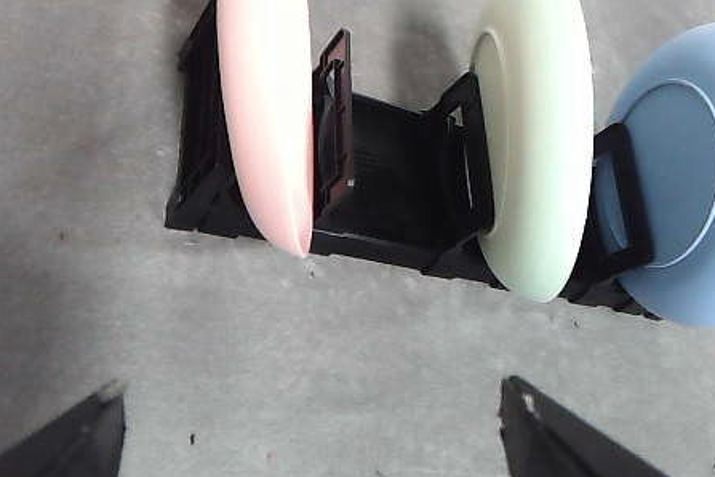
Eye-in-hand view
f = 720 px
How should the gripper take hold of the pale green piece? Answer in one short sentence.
Pinch it gently by its exposed rim and lift it straight up out of its slot.
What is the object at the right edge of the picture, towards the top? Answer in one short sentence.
It is a round blue dish, like a plate or shallow bowl, standing on its edge.
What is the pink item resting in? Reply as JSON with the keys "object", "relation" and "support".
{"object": "pink item", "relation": "in", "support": "black rack"}
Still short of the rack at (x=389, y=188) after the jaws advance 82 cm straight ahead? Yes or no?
No
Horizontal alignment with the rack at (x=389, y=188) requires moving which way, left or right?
right
